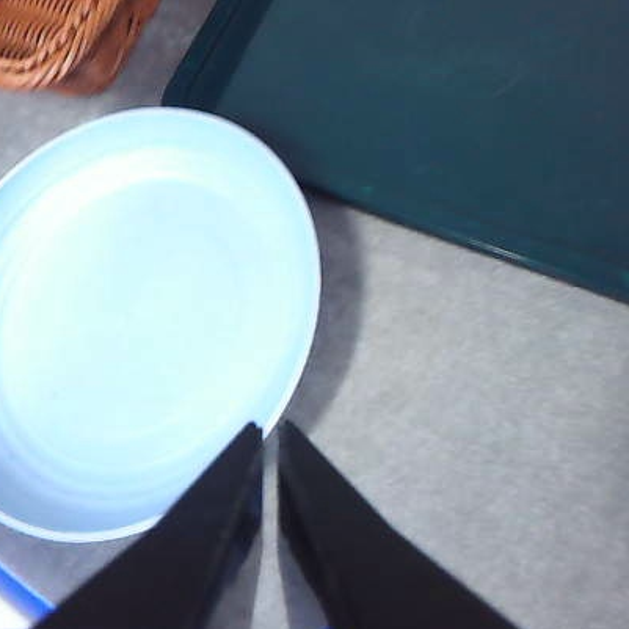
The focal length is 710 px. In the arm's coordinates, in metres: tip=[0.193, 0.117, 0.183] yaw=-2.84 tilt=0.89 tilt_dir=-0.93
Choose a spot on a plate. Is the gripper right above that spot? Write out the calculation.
Plate: pixel (121, 323)
Where the gripper would land: (432, 536)
Offset right in the image: about -0.134 m
Offset up in the image: about 0.096 m
Image right, in the arm's axes = (cos(yaw), sin(yaw)) = (cos(-2.84), sin(-2.84)) = (-0.955, -0.297)
Image up, in the arm's axes = (-sin(yaw), cos(yaw)) = (0.297, -0.955)
Move = offset right * image right + offset up * image up = -0.134 * (-0.955, -0.297) + 0.096 * (0.297, -0.955) = (0.156, -0.052) m
New position = tip + move = (0.193, 0.117) + (0.156, -0.052) = (0.349, 0.065) m
Length of the move = sqrt(0.156^2 + (-0.052)^2) = 0.164 m
Lined up (within 0.02 m)? 0.164 >= 0.02, so no
